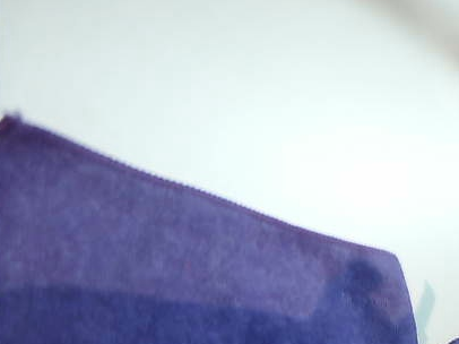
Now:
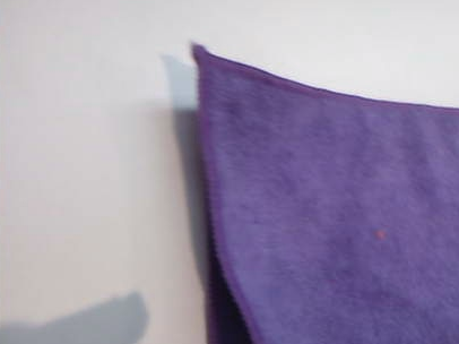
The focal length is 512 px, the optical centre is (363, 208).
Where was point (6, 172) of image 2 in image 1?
out of view
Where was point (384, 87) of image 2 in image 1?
[234, 185]
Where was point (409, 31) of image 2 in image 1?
[271, 137]
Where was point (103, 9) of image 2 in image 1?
out of view
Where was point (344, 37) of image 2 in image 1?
[199, 128]
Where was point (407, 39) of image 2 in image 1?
[268, 144]
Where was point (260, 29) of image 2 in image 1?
[104, 100]
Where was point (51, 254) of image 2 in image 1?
out of view
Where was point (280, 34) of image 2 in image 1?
[127, 109]
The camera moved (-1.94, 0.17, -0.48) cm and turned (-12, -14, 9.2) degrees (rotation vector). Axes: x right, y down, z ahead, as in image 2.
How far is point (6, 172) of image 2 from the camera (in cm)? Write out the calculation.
Same point in image 1: out of view, so can't triangulate
Depth ≈ 17.3 cm
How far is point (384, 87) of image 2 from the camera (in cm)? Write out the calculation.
Same point in image 1: (234, 185)
Lens distortion: small
Corrected for the turn = (234, 185) rotated by (12, 14, -9.2) degrees = (349, 89)
Parallax in x = 349 - 384 = -35 px
Pixels from centre = 349 - 363 = -14 px
Depth = (focal length × move right - pixels from centre × move ahead) / parallax = (512 × (-1.94) - (-14) × (-0.48)) / (-35) = (-993.28 - 6.72) / (-35) = -1000 / (-35) = 28.6 cm
